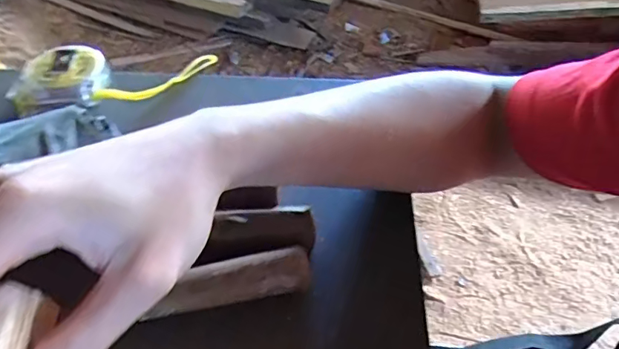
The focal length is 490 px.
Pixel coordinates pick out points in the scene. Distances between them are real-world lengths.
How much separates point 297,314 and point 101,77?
0.279 metres

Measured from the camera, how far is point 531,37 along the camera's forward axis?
145.9 cm

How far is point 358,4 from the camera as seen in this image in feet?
5.989

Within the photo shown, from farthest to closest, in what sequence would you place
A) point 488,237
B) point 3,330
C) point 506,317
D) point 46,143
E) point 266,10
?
point 266,10
point 488,237
point 506,317
point 46,143
point 3,330

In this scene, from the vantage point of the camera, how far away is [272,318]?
1.035ft

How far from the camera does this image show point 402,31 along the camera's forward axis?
68.48 inches

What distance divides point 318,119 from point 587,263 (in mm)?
1125

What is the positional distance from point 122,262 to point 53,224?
30 millimetres

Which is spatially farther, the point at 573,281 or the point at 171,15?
the point at 171,15

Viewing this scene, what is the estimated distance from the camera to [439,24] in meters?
1.745

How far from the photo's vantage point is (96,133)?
0.336m

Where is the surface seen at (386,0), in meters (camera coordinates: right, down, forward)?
(0.293, -0.662, 1.823)

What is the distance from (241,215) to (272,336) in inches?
3.10

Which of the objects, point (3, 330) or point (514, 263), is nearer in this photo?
point (3, 330)

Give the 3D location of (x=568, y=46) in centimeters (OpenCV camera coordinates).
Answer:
(81.1, -40.1, 147.8)

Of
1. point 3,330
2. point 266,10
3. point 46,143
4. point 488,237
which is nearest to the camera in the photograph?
point 3,330

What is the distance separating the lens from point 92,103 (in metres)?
0.433

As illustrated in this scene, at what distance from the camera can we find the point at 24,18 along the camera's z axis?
1837 millimetres

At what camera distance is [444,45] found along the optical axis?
1706mm

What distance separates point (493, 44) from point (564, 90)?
1431mm

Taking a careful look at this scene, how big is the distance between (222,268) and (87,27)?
177.0cm

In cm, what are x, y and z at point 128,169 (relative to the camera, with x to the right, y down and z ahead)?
(-7.6, -0.2, 21.1)

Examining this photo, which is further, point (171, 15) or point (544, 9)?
point (171, 15)
